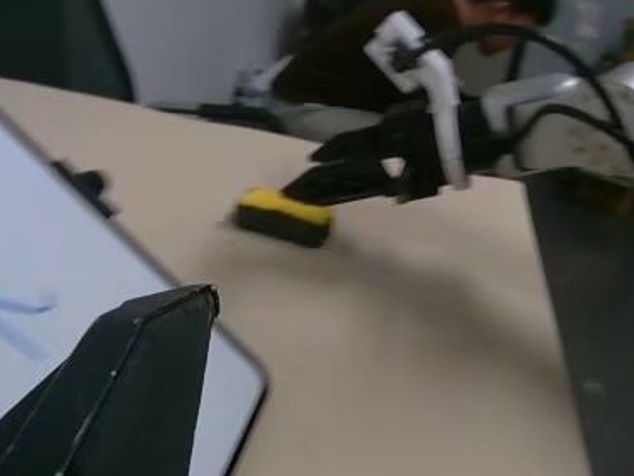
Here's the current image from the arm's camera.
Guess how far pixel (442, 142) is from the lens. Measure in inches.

approximately 16 inches

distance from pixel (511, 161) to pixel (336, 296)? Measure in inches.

approximately 5 inches

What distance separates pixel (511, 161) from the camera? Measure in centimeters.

approximately 40 centimeters

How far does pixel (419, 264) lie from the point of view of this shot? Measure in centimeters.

approximately 43 centimeters

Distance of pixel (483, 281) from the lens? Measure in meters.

approximately 0.42 meters

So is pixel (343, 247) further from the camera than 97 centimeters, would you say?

no

